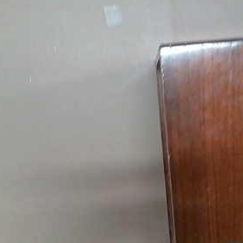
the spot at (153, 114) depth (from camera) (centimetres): 55.1
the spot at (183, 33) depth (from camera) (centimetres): 53.7
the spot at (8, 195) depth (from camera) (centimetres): 57.9
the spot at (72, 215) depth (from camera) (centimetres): 57.5
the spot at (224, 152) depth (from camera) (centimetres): 34.1
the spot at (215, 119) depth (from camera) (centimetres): 33.8
